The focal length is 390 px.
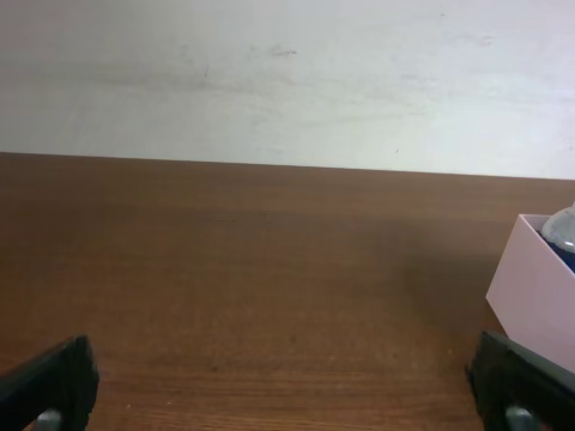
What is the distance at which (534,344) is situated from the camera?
292 mm

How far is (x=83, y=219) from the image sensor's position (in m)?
0.469

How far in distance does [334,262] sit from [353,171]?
249mm

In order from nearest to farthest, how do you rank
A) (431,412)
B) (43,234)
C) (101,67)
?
(431,412) < (43,234) < (101,67)

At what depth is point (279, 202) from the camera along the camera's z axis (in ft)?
1.711

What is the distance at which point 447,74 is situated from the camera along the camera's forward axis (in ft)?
1.798

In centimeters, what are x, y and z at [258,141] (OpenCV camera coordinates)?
(-4.6, -11.6, 61.3)

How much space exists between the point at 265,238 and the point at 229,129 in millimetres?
234

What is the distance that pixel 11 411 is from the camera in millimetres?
67

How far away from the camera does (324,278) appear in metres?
0.389

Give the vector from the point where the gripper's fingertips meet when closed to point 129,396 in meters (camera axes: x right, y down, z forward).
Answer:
(-0.109, 0.093, 0.174)

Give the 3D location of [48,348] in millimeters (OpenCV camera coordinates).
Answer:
(-188, 105, 302)

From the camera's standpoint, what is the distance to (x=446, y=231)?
1.547 feet

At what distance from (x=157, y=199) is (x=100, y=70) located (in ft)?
0.728

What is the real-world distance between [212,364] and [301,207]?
0.262 meters

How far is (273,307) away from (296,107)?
338mm

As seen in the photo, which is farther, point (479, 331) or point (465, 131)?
point (465, 131)

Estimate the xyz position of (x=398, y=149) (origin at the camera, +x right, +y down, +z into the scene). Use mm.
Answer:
(173, -104, 607)

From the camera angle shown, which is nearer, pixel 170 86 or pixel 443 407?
pixel 443 407

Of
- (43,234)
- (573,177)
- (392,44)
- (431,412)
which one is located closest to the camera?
(431,412)

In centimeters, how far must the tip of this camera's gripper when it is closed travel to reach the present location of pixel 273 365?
21.7

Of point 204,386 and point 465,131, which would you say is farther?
point 465,131

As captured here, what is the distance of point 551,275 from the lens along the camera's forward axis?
27.5 cm

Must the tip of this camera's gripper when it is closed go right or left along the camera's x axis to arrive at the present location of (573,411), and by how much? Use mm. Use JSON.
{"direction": "right", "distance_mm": 47}

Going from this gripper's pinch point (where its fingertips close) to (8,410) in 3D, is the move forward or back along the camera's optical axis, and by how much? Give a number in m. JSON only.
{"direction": "back", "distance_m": 0.029}

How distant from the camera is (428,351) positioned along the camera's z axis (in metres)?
0.313
